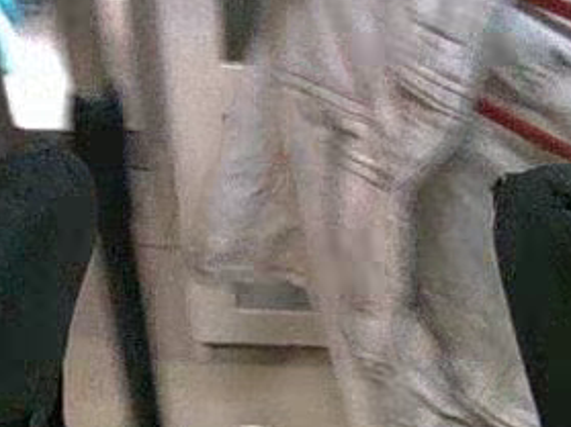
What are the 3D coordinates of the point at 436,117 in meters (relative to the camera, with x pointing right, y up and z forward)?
(0.061, 0.040, 0.343)

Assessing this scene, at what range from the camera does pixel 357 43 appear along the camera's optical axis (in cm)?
38.4

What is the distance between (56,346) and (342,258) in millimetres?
338

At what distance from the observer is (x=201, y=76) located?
933mm

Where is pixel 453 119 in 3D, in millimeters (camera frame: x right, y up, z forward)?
(67, 38, 336)

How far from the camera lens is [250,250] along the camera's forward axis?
0.555 m

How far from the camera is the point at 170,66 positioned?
0.924 meters

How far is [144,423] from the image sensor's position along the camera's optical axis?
1.875ft

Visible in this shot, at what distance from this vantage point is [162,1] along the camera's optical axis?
87.3cm

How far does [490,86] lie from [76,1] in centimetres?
18.1

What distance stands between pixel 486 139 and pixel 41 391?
12.11 inches

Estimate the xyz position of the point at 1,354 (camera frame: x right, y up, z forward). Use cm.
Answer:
(-2.3, -1.2, 6.9)

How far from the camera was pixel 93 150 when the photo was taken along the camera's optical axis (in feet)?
1.303

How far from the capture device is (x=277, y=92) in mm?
460

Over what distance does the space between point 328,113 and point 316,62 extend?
0.027 meters

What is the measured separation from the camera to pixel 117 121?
15.36 inches
